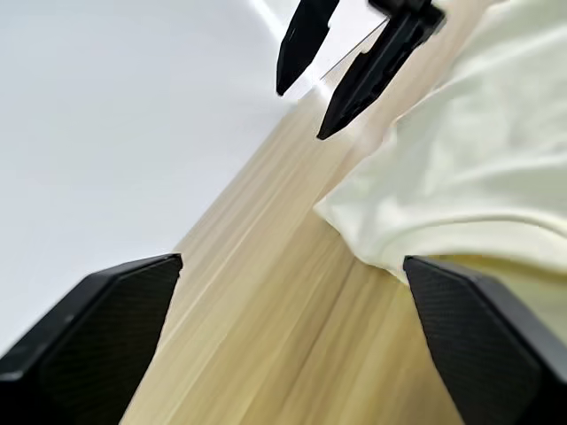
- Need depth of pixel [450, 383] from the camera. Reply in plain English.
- Pixel [450, 383] sits about 7.2 cm away.
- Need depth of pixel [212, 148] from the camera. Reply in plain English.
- Pixel [212, 148] sits about 61.2 cm away.
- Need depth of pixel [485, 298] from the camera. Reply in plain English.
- Pixel [485, 298] sits about 6.0 cm away.
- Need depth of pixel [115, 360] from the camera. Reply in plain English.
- Pixel [115, 360] sits about 6.4 cm away.
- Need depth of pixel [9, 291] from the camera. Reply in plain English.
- Pixel [9, 291] sits about 42.7 cm away.
